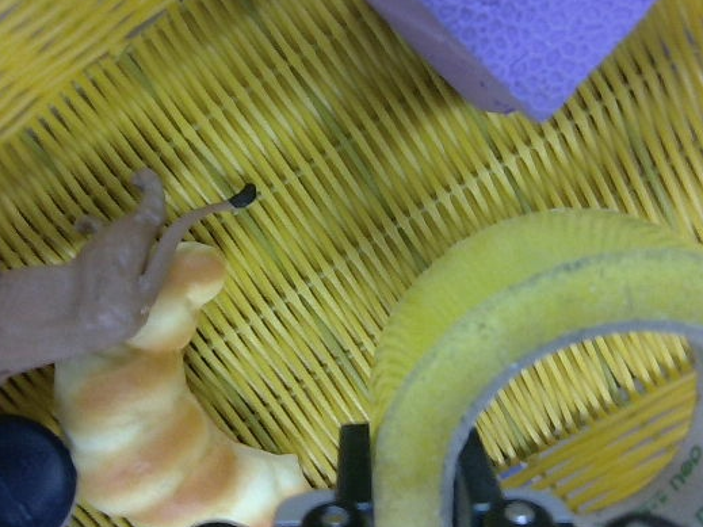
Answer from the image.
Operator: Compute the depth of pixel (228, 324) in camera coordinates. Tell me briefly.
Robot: It's about 237mm away.
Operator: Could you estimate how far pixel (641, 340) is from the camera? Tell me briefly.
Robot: Roughly 239mm.
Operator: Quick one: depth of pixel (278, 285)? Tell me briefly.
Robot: Estimated at 234mm.
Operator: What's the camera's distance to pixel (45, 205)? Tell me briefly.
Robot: Looks like 222mm.
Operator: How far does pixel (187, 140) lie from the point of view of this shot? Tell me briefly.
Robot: I'd estimate 218mm.
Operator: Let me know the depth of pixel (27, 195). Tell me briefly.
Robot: Estimated at 221mm.
